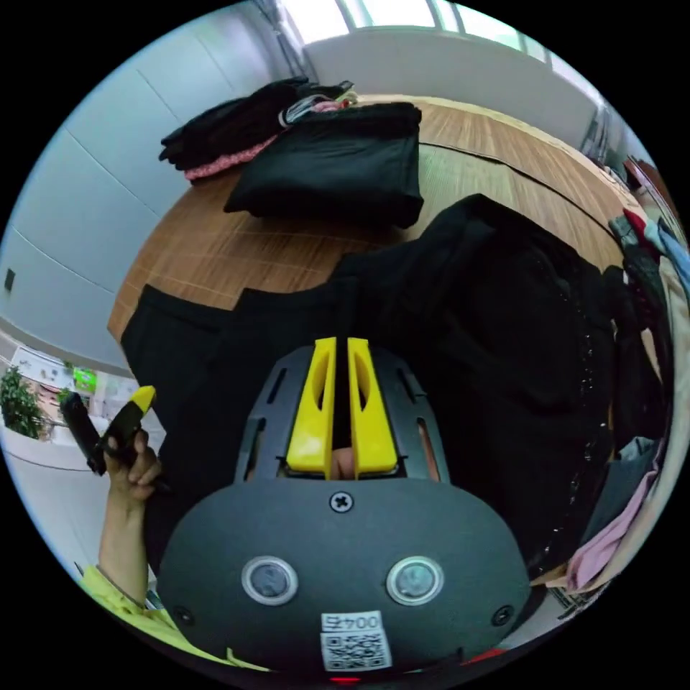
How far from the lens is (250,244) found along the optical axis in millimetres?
263

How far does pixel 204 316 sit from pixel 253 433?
0.801 ft

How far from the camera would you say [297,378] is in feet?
0.294

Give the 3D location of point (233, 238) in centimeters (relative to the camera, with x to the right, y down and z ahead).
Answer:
(-19.6, -19.6, 28.2)

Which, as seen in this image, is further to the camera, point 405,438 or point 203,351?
point 203,351

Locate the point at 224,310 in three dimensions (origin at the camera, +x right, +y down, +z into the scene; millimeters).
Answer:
(-157, -53, 227)

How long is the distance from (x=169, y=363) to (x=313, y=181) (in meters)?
0.316

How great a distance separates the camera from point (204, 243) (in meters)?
0.306

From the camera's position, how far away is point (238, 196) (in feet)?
0.720

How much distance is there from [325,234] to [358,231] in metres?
0.042

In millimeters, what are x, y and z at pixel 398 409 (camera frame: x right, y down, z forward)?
(21, 23, 77)

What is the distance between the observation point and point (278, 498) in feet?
0.145

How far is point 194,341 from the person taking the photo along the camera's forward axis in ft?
0.756

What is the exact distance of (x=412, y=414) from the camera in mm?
75

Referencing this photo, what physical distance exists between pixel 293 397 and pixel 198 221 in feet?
1.799

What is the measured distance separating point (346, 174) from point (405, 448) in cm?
25.3

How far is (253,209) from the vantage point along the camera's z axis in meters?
0.240

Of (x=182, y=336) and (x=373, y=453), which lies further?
(x=182, y=336)

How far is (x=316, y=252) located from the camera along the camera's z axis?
0.227 metres

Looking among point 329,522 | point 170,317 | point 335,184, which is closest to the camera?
point 329,522

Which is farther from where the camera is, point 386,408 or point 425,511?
point 386,408

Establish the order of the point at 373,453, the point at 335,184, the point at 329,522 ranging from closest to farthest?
1. the point at 329,522
2. the point at 373,453
3. the point at 335,184
